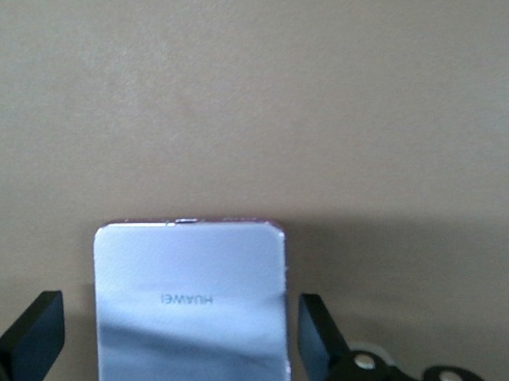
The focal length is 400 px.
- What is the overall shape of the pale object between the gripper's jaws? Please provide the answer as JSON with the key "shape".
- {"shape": "rectangle with rounded corners"}
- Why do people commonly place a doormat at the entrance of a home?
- People commonly place a doormat at the entrance so that dirt and moisture can be wiped from shoes before entering.
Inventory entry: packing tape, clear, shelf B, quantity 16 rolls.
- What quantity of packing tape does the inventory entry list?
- The inventory entry lists 16 rolls of packing tape.
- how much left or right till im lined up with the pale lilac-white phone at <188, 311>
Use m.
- right 0.002 m
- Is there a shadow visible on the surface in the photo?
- Yes, a shadow is visible on the surface.
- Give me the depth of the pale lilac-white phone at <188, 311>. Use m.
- around 0.149 m
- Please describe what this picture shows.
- The picture shows a pale, rounded rectangular device bearing upside-down HUAWEI lettering, lying on a plain beige-brown surface between the dark jaws of a gripper.
